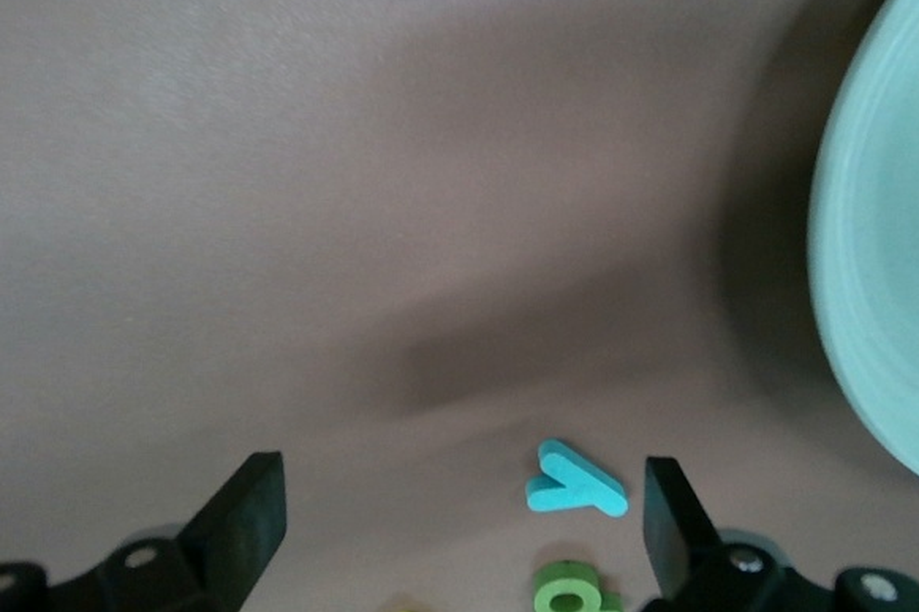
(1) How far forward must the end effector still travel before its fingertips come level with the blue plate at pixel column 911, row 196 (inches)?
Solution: 0.5 inches
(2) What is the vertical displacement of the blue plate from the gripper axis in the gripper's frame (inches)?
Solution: up by 2.9 inches
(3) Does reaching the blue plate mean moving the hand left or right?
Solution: right
